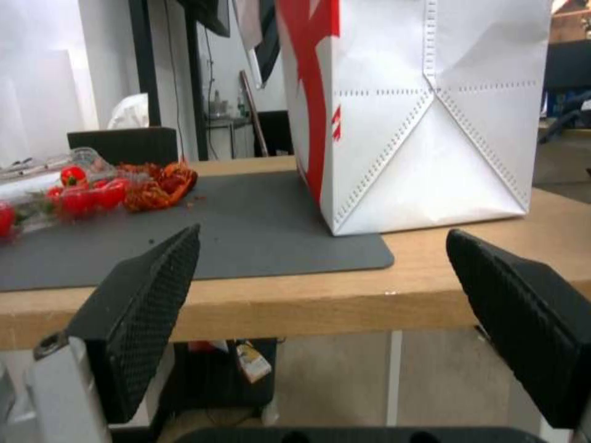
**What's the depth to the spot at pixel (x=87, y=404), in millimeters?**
59 mm.

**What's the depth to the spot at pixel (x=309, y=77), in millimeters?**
300 mm.

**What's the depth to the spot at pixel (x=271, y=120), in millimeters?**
2815 mm.

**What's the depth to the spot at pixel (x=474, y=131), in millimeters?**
274 mm.

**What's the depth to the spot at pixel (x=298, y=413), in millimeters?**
1156 mm.

